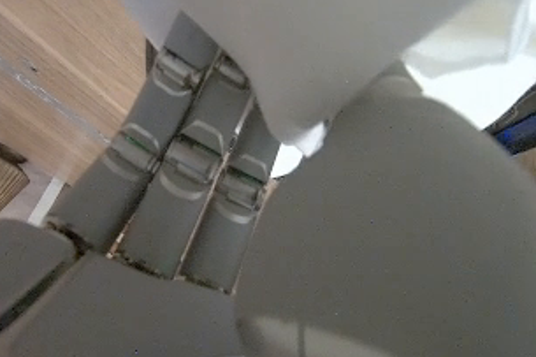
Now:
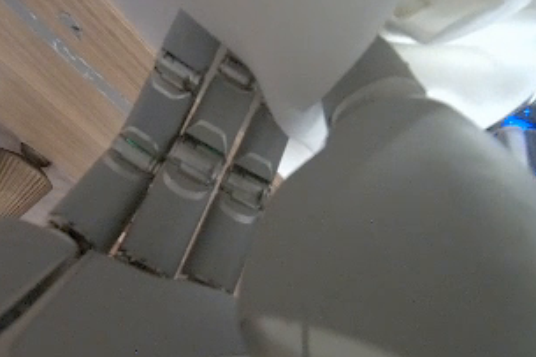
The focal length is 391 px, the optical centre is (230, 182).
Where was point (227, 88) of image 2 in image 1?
moved
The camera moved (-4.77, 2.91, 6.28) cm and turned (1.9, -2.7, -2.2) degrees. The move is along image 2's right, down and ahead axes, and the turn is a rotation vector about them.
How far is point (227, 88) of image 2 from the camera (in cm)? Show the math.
Same point in image 1: it moved, so can't triangulate
Depth ≈ 10.1 cm
